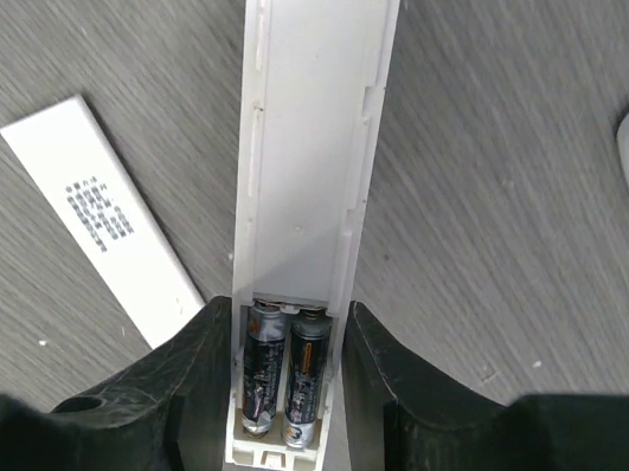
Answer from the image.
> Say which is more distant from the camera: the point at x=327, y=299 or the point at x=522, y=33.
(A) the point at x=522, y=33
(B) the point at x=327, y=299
A
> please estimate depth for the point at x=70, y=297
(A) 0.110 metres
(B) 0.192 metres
B
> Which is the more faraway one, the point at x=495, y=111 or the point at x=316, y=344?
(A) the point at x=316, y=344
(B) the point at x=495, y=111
B
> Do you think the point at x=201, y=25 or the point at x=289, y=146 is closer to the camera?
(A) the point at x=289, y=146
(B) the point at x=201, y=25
A
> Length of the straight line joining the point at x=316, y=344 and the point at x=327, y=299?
0.012 metres
